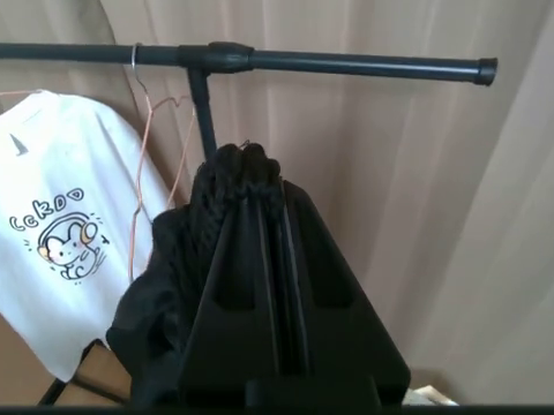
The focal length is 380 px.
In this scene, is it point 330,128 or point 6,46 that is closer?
point 6,46

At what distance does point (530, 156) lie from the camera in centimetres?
66.4

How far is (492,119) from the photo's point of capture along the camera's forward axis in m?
0.636

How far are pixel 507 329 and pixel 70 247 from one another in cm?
108.5

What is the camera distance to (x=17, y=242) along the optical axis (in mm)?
779

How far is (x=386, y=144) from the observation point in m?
0.715

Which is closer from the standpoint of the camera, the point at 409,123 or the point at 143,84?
the point at 409,123

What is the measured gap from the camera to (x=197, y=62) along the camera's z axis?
1.371 feet

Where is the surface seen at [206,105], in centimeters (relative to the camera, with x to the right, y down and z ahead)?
(-8.9, -12.6, 45.9)

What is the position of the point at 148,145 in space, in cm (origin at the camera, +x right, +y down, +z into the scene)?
(-32.0, -15.3, 90.6)

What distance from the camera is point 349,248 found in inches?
36.93

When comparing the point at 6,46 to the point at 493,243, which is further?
the point at 493,243

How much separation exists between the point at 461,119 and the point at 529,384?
2.933ft

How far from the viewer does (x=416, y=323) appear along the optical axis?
3.569 ft

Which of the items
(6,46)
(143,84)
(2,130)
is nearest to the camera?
(6,46)

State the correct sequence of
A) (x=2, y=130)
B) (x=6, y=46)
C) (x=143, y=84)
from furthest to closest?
1. (x=143, y=84)
2. (x=2, y=130)
3. (x=6, y=46)

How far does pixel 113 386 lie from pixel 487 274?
4.157 feet

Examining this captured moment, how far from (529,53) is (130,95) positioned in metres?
0.732

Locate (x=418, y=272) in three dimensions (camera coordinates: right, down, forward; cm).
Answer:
(34.0, 15.9, 94.6)

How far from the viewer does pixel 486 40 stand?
572mm

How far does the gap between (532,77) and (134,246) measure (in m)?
0.854

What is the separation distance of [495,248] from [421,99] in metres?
0.383

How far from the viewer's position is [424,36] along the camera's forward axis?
0.576 metres
